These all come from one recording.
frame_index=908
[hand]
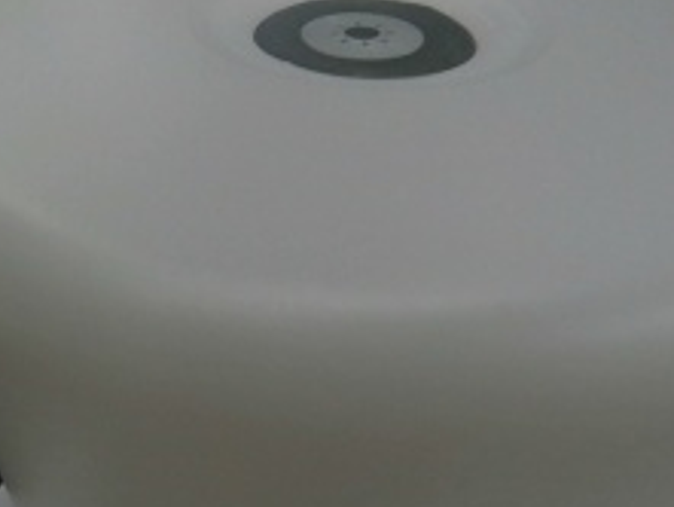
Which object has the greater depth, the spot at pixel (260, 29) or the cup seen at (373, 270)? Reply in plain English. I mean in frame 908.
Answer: the spot at pixel (260, 29)
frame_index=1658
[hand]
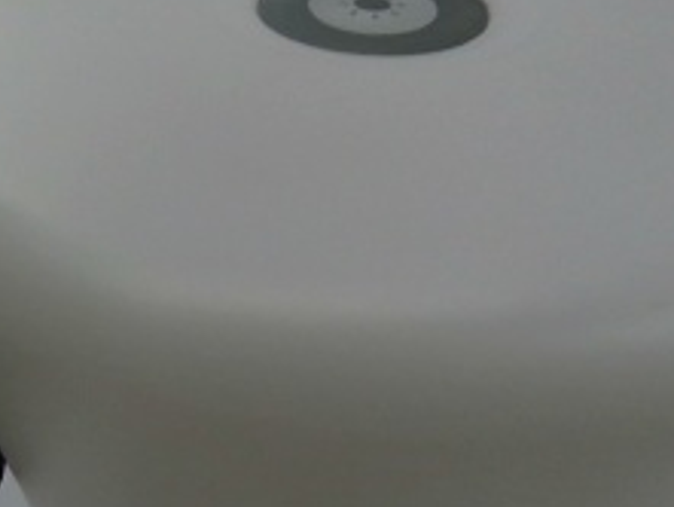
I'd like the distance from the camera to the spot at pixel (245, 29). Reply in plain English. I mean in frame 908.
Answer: About 0.071 meters from the camera.
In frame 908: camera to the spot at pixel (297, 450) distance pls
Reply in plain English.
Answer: 0.049 meters or so.
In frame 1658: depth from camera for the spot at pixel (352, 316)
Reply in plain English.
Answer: 0.047 meters, roughly.
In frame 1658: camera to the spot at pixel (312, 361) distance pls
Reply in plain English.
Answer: Looks like 0.047 meters.
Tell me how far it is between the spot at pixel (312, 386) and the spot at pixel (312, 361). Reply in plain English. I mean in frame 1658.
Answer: About 0.002 meters.
